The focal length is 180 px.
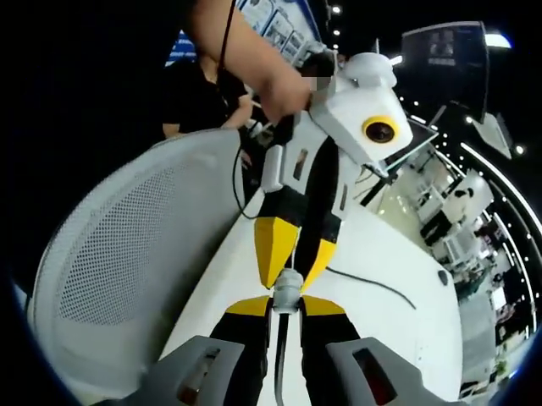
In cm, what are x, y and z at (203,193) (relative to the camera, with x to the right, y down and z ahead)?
(-12.5, -2.8, 28.0)

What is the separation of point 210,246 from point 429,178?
5.450 metres

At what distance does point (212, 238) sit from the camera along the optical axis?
0.304 meters

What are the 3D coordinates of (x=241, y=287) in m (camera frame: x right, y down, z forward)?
(-0.059, 0.123, 0.262)

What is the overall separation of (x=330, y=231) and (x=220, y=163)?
0.231 meters

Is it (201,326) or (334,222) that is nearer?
(334,222)

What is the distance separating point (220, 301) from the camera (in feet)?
0.761

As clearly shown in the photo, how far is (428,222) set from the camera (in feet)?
8.411

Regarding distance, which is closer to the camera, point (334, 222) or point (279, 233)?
point (279, 233)

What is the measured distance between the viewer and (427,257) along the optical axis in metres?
0.620

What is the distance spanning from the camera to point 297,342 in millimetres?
229

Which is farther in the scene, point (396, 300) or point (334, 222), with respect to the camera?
point (396, 300)

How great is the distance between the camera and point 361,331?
276 millimetres

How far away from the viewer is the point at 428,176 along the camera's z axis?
360.8 cm

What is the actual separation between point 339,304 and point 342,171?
28.2cm

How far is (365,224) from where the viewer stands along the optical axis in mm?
537

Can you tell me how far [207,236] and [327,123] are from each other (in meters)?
0.264
